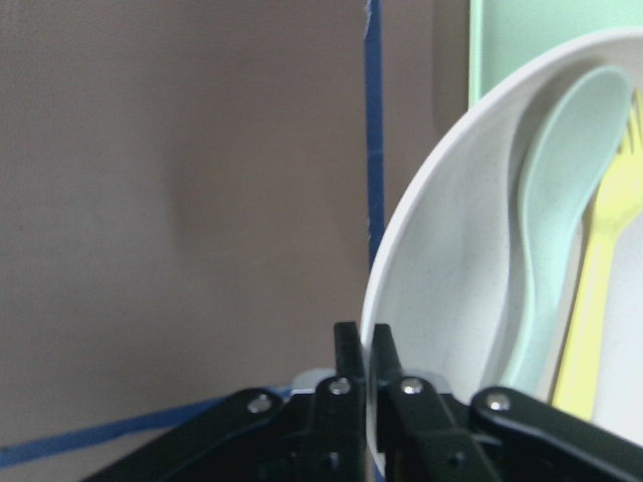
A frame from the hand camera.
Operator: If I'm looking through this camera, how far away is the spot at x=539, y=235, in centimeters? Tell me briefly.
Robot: It's about 16.8 cm away.
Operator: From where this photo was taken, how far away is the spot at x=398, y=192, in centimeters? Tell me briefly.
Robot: Maybe 25.9 cm.
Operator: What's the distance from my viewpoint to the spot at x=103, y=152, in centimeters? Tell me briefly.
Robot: The depth is 20.5 cm.
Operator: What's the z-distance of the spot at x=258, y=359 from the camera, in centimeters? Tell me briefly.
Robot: The camera is 24.9 cm from the spot at x=258, y=359.
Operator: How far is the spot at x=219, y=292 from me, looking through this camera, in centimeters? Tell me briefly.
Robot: About 23.5 cm.
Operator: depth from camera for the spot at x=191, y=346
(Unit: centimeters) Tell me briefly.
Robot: Its depth is about 23.5 cm.
